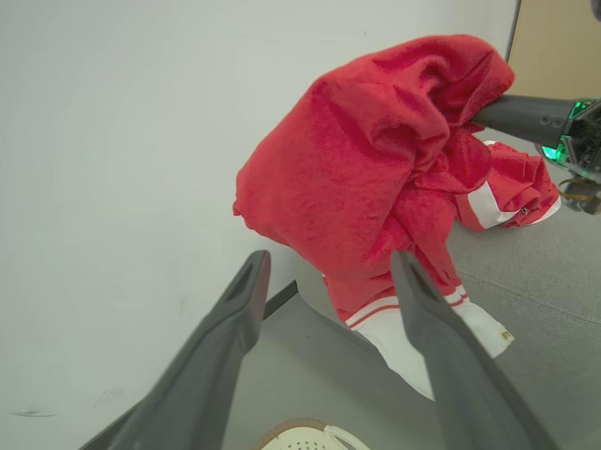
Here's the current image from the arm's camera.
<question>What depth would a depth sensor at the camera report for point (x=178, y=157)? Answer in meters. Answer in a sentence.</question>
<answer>I'd estimate 0.494 m.</answer>
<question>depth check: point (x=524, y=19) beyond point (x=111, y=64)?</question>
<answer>yes</answer>
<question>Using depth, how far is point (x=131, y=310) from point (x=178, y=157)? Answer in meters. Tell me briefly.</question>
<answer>About 0.264 m.</answer>
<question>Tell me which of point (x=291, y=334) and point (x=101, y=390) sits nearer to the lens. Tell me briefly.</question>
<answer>Looks like point (x=101, y=390).</answer>
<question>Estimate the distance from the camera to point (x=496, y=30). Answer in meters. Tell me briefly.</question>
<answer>About 1.304 m from the camera.</answer>
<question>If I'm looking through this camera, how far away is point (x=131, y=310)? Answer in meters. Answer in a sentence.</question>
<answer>It's roughly 0.535 m from the lens.</answer>
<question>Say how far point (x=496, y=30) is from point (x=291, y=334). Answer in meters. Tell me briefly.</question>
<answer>Roughly 1.616 m in a straight line.</answer>
